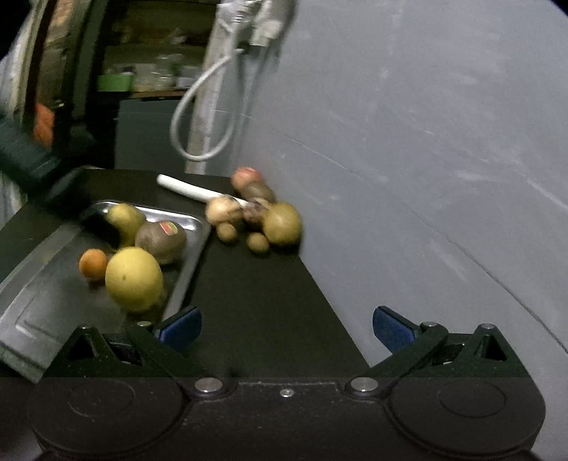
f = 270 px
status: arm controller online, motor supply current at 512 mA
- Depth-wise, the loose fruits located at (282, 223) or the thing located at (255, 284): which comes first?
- The thing located at (255, 284) sits closer.
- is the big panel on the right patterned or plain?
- it's a plain grey panel with no bold pattern.
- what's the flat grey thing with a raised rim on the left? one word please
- tray
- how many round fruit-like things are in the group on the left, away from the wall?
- four of them
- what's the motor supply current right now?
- the motor supply current is 512 mA.
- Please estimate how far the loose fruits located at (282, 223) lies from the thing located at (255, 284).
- It's about 9.6 cm.
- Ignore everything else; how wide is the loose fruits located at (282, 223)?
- Approximately 5.4 cm.
